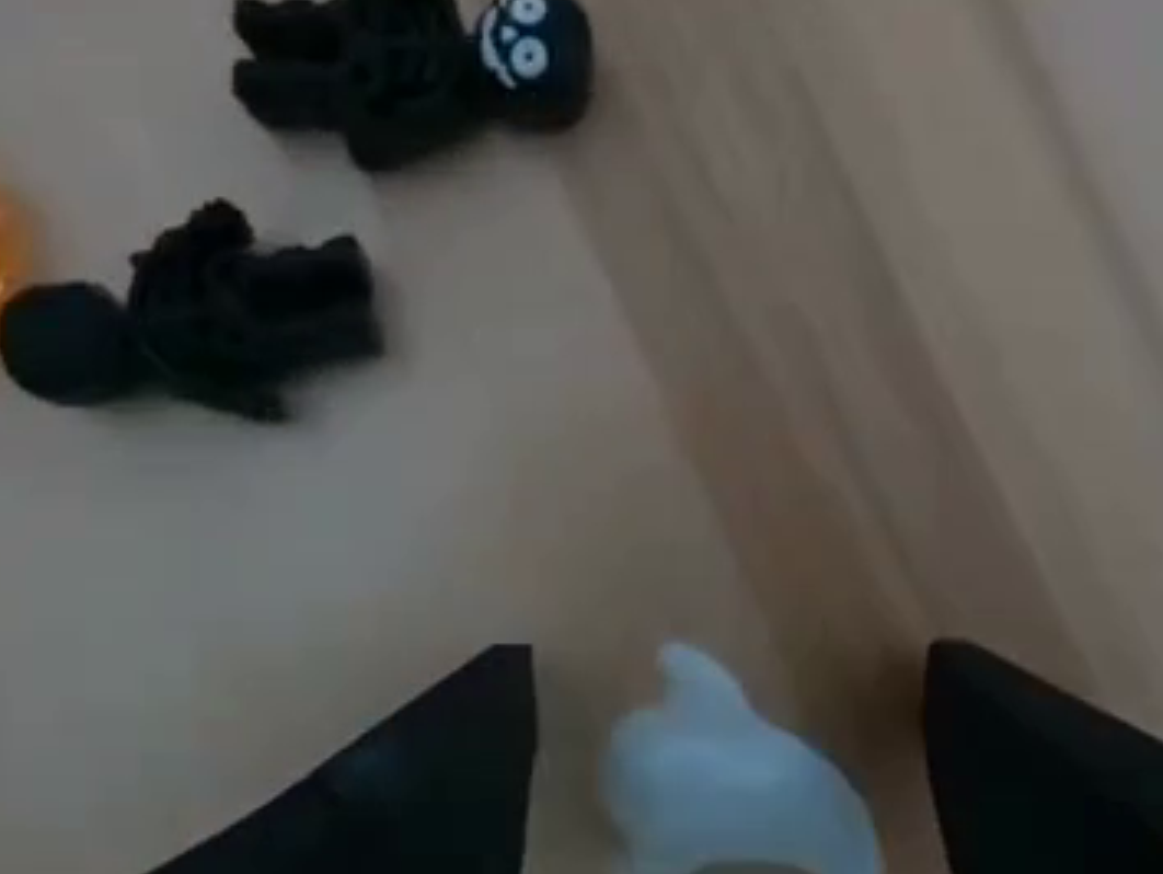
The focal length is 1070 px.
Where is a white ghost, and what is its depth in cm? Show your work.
Location: (734, 796)
Edges: (604, 762), (849, 783)
Span in the image = √((849 − 604)² + (783 − 762)²) = 246 px
Real span ≈ 2.5 cm
Depth = focal length × real span ÷ span in the image = 1070 × 2.5 ÷ 246 = 10.9 cm
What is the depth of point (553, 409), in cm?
10.9
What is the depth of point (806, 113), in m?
0.111
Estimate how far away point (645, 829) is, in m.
0.106
